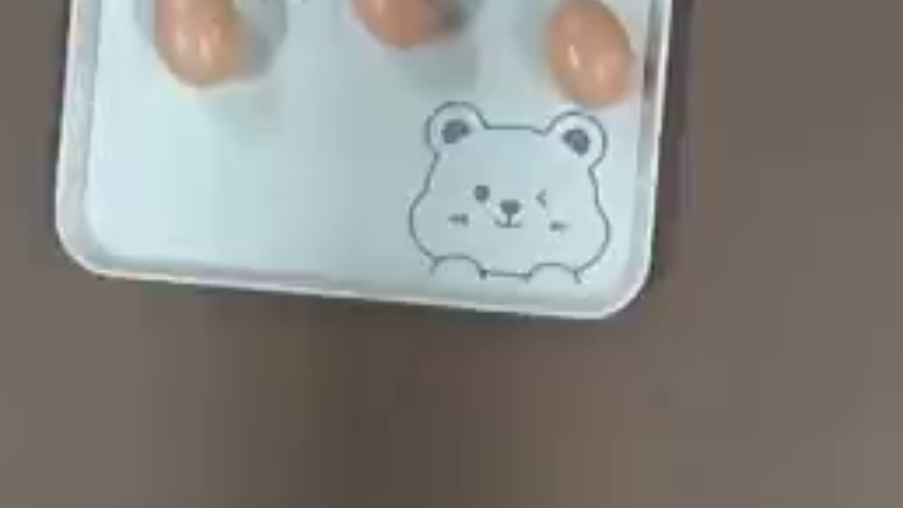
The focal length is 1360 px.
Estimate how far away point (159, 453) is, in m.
0.71
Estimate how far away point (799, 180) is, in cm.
69.7
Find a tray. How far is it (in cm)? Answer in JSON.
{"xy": [316, 173], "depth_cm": 70.6}
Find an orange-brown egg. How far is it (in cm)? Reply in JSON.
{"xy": [404, 5], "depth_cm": 67.0}
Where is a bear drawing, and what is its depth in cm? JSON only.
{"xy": [512, 204], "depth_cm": 70.2}
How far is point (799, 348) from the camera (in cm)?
69.6
